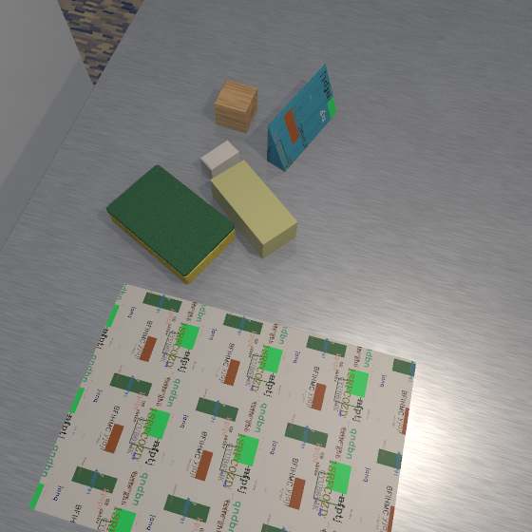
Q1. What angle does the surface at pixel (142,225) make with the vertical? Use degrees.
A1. 90 degrees.

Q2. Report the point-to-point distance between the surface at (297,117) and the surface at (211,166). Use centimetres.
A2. 11 centimeters.

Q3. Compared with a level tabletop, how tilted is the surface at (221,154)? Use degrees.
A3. 1 degree.

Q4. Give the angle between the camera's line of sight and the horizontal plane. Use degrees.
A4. 66 degrees.

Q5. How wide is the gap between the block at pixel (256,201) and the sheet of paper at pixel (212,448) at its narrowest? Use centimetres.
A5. 6 centimeters.

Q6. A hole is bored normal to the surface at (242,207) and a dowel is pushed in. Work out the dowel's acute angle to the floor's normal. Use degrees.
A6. 0 degrees.

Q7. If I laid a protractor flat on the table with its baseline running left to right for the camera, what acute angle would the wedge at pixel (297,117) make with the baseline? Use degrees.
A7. 54 degrees.

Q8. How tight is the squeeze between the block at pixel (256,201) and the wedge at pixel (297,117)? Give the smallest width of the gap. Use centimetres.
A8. 3 centimeters.

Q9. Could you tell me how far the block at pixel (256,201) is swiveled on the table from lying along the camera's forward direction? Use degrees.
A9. 38 degrees.

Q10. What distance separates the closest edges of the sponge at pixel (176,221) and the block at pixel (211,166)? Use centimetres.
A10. 3 centimeters.

